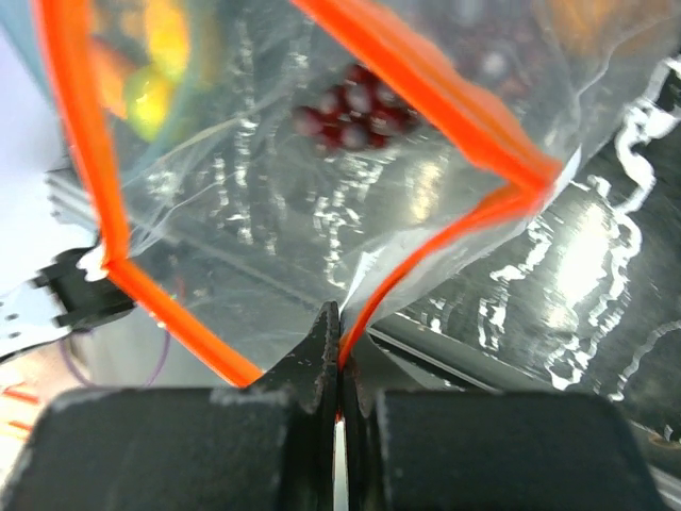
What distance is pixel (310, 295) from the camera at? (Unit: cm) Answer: 44.1 centimeters
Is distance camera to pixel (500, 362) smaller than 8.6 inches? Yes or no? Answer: no
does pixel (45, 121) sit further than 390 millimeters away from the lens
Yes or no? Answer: yes
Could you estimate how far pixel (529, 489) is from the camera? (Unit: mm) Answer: 30 millimeters
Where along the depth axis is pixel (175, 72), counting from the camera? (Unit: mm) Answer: 415 millimeters
